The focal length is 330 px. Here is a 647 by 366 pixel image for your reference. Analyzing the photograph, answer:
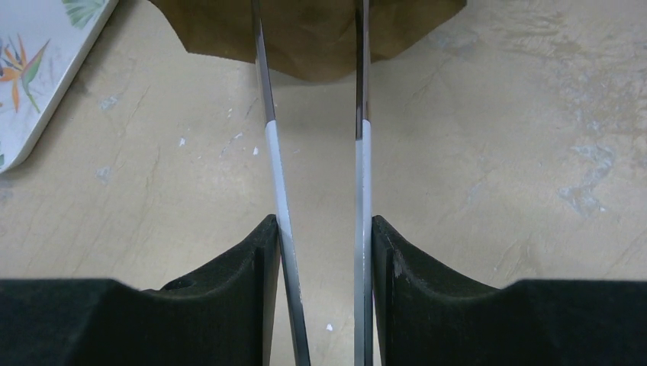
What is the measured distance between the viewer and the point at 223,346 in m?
0.07

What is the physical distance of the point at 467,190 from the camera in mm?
270

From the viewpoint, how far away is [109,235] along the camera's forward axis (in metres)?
0.31

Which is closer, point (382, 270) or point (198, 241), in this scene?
point (382, 270)

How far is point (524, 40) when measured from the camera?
0.889 feet

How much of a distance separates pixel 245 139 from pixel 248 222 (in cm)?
7.4

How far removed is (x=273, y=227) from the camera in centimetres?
12.8

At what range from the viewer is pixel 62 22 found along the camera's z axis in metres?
0.32

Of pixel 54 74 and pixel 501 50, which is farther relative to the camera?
pixel 54 74

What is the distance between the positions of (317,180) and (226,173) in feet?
0.27

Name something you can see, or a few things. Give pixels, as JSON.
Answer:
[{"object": "bag", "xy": [306, 35]}]

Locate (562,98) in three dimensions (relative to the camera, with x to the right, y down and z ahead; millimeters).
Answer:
(190, -72, 265)

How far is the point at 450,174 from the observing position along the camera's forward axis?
273 mm

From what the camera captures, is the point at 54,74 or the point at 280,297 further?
the point at 54,74

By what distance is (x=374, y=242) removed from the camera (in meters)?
0.14

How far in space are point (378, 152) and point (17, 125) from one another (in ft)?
1.15

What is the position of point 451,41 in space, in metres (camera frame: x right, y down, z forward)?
(0.103, -0.124, 0.278)

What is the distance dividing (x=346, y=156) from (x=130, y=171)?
0.664 feet
